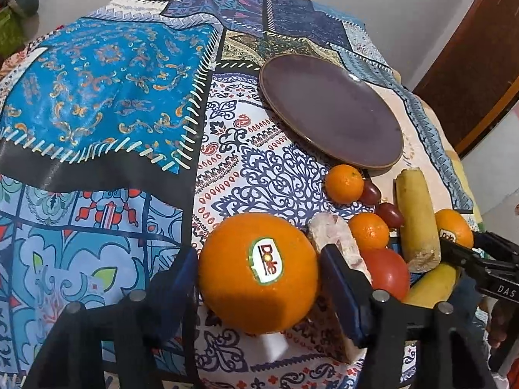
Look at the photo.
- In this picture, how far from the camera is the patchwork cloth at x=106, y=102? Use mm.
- 173 mm
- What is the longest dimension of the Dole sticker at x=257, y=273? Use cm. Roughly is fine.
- 2 cm
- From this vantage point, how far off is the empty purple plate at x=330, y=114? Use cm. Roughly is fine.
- 26 cm
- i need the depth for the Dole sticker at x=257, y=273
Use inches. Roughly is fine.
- 4 in
